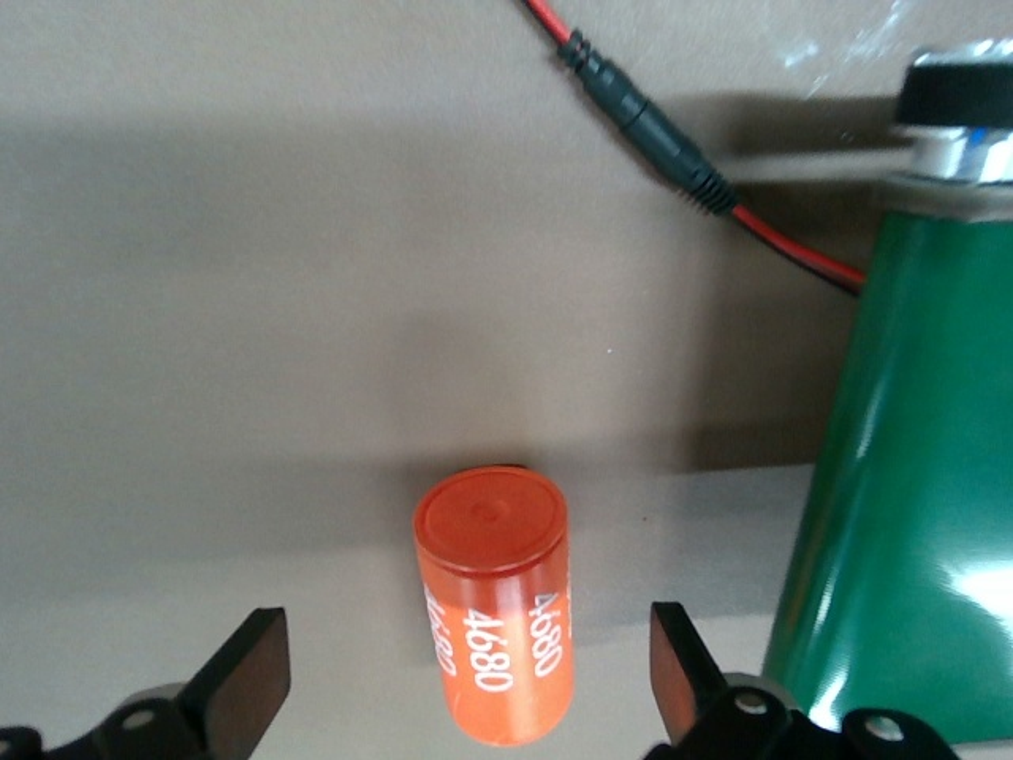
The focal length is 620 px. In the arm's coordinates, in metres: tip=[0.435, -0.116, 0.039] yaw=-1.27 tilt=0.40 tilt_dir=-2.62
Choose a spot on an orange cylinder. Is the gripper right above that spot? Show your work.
Orange cylinder: at (491, 526)
Where the gripper would land: (471, 599)
Offset right in the picture ≈ 0.007 m
Offset up in the picture ≈ 0.012 m
Picture right, in the arm's axes = (cos(yaw), sin(yaw)) = (cos(-1.27), sin(-1.27)) = (0.296, -0.955)
Picture up, in the arm's axes = (-sin(yaw), cos(yaw)) = (0.955, 0.296)
Move = offset right × picture right + offset up × picture up = 0.007 × (0.296, -0.955) + 0.012 × (0.955, 0.296) = (0.014, -0.003) m
Target = tip + move = (0.435, -0.116) + (0.014, -0.003) = (0.449, -0.119) m
Distance to move = √(0.014² + (-0.003)²) = 0.014 m
Lined up (within 0.02 m)? 0.014 < 0.02, so yes
